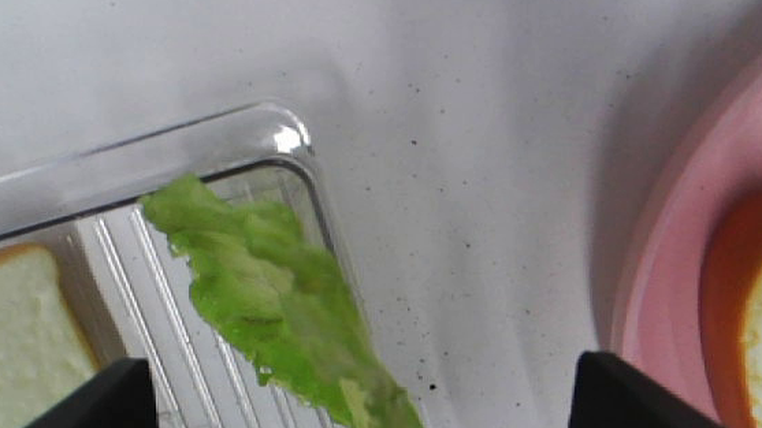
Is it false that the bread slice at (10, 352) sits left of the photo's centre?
no
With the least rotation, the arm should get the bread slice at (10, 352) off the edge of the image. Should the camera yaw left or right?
right
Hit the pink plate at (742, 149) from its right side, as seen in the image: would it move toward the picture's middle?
yes
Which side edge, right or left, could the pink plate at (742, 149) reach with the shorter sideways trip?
right
